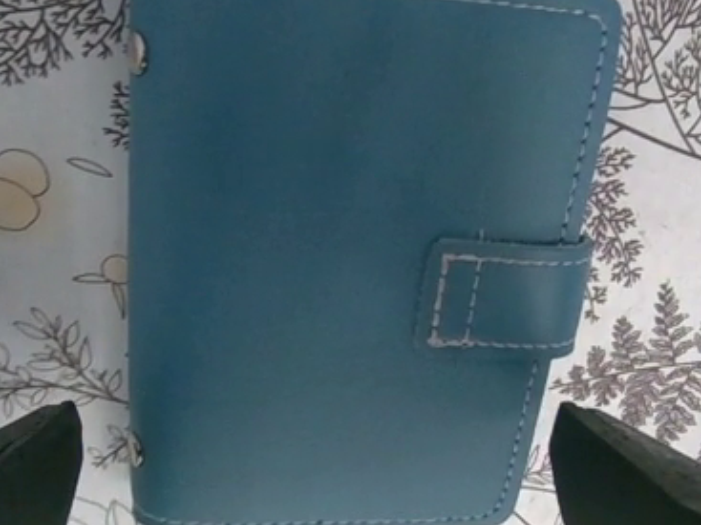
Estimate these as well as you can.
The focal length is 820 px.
The Euclidean distance from the surface at (142, 180) to the surface at (575, 184) measures 7 cm.
The Euclidean distance from the surface at (509, 100) to the surface at (178, 476) measures 9 cm.
The Euclidean distance from the surface at (235, 382) to the surface at (402, 251) measures 4 cm.
The camera sees the surface at (402, 251) at a depth of 14 cm.
